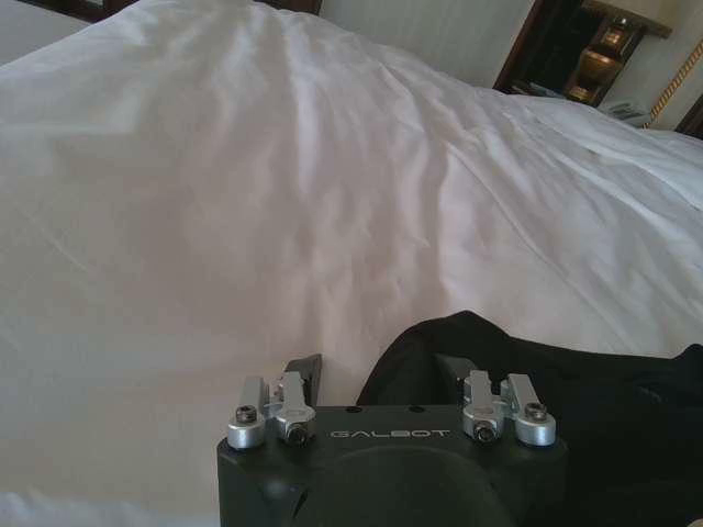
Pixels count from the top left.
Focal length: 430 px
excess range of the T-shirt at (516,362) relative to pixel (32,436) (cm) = 12.3
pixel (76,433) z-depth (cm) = 13.6
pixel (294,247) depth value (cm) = 29.5
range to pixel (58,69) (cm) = 33.3
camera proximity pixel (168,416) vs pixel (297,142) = pixel (168,416)
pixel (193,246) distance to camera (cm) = 24.6
